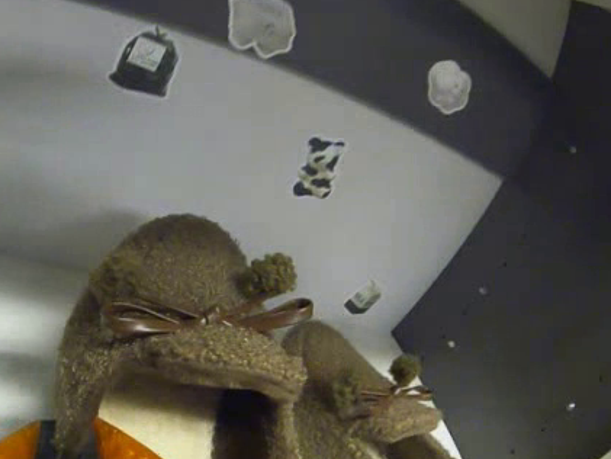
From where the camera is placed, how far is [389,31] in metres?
0.344

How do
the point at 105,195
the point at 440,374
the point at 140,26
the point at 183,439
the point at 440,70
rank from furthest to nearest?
the point at 440,374 > the point at 440,70 > the point at 105,195 > the point at 140,26 > the point at 183,439

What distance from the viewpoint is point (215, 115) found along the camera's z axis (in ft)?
1.043

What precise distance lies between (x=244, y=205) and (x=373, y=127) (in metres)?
0.133

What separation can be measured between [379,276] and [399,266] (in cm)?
2.7

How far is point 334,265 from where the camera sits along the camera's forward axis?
0.458m

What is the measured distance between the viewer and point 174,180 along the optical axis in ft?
1.094

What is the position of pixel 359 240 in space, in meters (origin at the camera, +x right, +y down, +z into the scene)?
(0.053, 0.012, 0.453)

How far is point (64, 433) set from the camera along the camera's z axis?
0.110 m

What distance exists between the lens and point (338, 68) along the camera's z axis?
341mm

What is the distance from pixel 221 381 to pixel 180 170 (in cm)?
23.0

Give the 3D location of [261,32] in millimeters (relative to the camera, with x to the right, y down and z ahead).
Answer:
(-18, -151, 299)

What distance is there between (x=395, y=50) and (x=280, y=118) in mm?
122

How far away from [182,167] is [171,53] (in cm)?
9.6

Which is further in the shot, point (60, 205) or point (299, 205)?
point (299, 205)

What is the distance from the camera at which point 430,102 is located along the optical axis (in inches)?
15.72

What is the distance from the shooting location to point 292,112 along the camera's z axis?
34.4cm

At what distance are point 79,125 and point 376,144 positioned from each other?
0.245m

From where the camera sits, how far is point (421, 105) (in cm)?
39.7

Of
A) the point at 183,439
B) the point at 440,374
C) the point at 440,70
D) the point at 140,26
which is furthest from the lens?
the point at 440,374

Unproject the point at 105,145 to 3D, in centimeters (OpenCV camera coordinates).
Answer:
(-13.5, -6.7, 29.3)

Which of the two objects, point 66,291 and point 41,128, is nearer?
point 41,128

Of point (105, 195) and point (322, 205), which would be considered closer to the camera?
point (105, 195)
